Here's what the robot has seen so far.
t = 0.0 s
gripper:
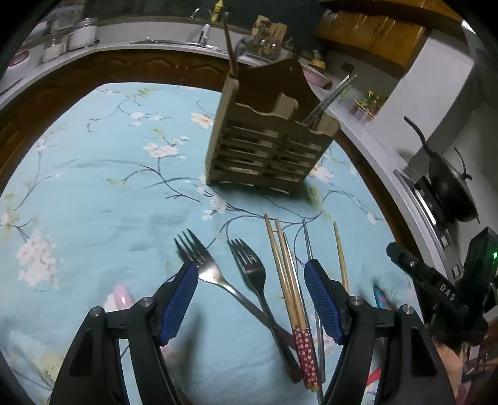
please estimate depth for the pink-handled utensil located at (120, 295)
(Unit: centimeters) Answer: 14 centimetres
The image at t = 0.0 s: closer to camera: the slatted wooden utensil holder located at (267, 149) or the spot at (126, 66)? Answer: The slatted wooden utensil holder located at (267, 149)
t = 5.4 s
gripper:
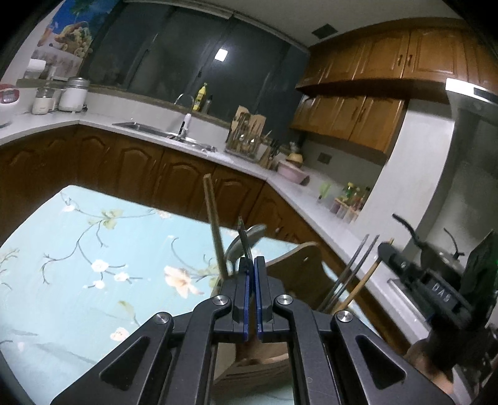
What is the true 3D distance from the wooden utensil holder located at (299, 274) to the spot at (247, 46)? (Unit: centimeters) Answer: 218 centimetres
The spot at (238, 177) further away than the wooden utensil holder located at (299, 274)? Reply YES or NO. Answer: YES
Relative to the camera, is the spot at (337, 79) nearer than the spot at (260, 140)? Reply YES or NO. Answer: YES
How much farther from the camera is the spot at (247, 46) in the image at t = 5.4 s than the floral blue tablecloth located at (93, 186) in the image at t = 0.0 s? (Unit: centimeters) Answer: 129 centimetres
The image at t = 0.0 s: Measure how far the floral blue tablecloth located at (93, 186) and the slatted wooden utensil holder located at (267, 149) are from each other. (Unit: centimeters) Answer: 22 centimetres
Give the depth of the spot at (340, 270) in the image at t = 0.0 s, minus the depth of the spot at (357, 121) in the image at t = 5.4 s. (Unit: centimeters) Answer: -78 centimetres
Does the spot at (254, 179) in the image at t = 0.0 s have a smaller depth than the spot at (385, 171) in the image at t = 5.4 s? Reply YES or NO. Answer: YES
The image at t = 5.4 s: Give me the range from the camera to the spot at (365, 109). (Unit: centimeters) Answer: 97 centimetres
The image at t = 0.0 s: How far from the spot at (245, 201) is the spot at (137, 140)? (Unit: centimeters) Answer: 20 centimetres
